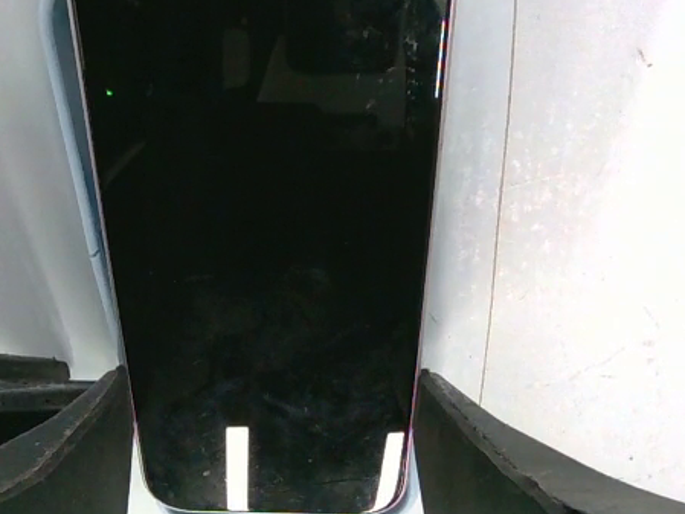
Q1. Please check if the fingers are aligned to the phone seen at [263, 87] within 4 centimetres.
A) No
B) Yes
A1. A

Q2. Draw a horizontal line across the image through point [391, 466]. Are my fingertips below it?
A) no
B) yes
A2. A

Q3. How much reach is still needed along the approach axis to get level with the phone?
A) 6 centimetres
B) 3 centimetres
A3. B

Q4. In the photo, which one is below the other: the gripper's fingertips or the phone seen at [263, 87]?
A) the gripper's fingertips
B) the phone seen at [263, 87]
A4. A

